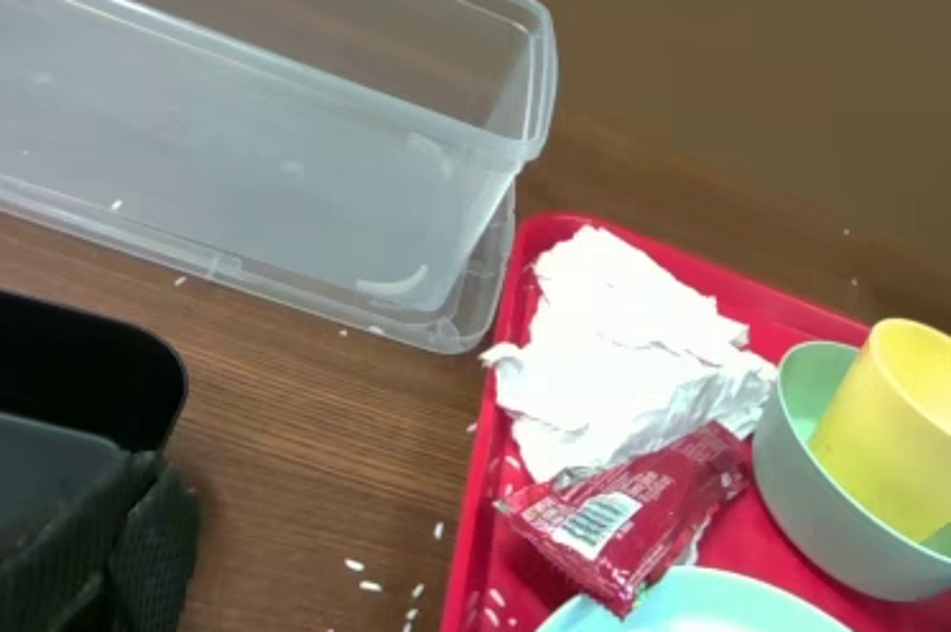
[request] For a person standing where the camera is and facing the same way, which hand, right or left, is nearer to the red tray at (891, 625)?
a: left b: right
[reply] b: right
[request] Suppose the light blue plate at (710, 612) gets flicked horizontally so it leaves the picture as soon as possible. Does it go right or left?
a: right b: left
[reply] a: right
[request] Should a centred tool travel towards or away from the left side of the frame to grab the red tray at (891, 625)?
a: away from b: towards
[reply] a: away from
